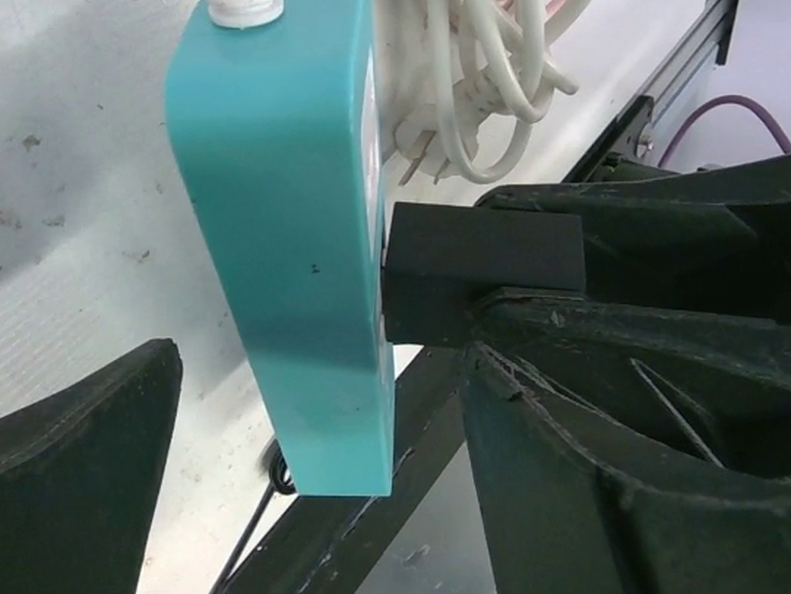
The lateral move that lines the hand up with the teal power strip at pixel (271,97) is 5 millimetres to the left.
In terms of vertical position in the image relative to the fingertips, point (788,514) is further down.
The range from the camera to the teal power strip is 99 millimetres.
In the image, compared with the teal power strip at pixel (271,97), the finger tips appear lower.
